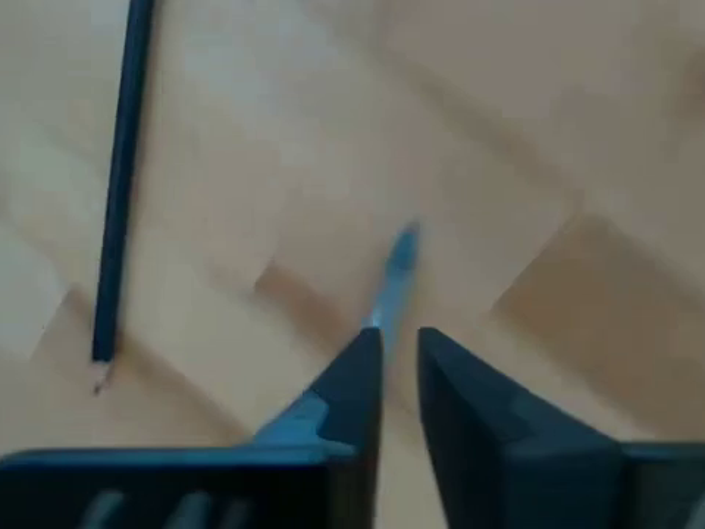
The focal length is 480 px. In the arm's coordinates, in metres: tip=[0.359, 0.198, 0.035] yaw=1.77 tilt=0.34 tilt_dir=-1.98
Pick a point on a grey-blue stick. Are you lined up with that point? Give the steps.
Grey-blue stick: at (394, 268)
Spot straight below the gripper: (428, 304)
Error right in the image ≈ -0.011 m
Error up in the image ≈ 0.010 m
Image right, in the arm's axes = (cos(yaw), sin(yaw)) = (cos(1.77), sin(1.77)) = (-0.198, 0.980)
Image up, in the arm's axes = (-sin(yaw), cos(yaw)) = (-0.980, -0.198)
Move = error right · image right + error up · image up = -0.011 · (-0.198, 0.980) + 0.010 · (-0.980, -0.198) = (-0.008, -0.013) m
New position = tip + move = (0.359, 0.198) + (-0.008, -0.013) = (0.351, 0.185) m
Length of the move = √((-0.008)² + (-0.013)²) = 0.015 m
Lined up (within 0.02 m)? 0.015 < 0.02, so yes
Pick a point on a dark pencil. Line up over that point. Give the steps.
Dark pencil: at (122, 177)
Spot straight below the gripper: (428, 304)
Error right in the image ≈ -0.103 m
Error up in the image ≈ 0.038 m
Image right, in the arm's axes = (cos(yaw), sin(yaw)) = (cos(1.77), sin(1.77)) = (-0.198, 0.980)
Image up, in the arm's axes = (-sin(yaw), cos(yaw)) = (-0.980, -0.198)
Move = error right · image right + error up · image up = -0.103 · (-0.198, 0.980) + 0.038 · (-0.980, -0.198) = (-0.017, -0.108) m
New position = tip + move = (0.359, 0.198) + (-0.017, -0.108) = (0.342, 0.090) m
Length of the move = √((-0.017)² + (-0.108)²) = 0.109 m
Already lined up (within 0.02 m)? 0.109 ≥ 0.02, so no
